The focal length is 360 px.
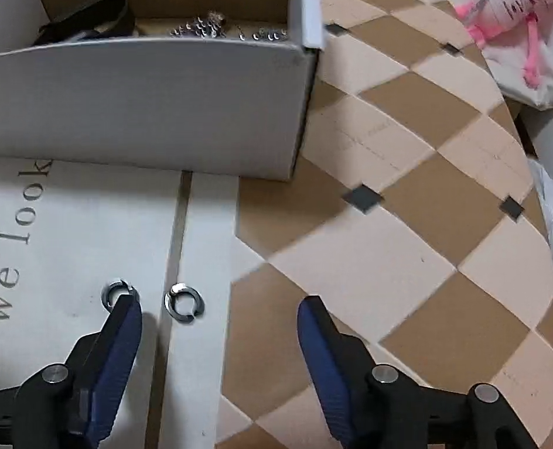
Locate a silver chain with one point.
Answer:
(204,24)

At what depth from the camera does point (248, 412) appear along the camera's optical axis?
114 mm

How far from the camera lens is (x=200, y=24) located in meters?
0.185

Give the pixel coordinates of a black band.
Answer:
[92, 18]

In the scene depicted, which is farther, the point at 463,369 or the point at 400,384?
the point at 463,369

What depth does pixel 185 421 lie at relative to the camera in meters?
0.111

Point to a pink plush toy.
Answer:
(509,0)

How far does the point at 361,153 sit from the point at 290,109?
61 mm

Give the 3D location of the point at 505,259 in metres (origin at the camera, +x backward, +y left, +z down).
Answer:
(-0.146, -0.109, 0.017)

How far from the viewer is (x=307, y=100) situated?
4.26 inches

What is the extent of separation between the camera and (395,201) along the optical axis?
0.502 ft

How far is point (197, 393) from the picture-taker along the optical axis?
11.5 centimetres

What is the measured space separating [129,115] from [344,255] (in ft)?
0.318

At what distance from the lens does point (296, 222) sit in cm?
14.6

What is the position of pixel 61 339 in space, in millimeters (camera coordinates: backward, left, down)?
(-117, 81, 46)

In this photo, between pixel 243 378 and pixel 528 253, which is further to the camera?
pixel 528 253

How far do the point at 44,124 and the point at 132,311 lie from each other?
8.7 cm

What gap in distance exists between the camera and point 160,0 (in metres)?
0.182

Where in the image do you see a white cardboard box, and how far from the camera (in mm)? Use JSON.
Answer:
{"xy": [127, 100], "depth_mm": 110}

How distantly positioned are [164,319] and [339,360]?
0.070 metres

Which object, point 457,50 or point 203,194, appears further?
point 457,50
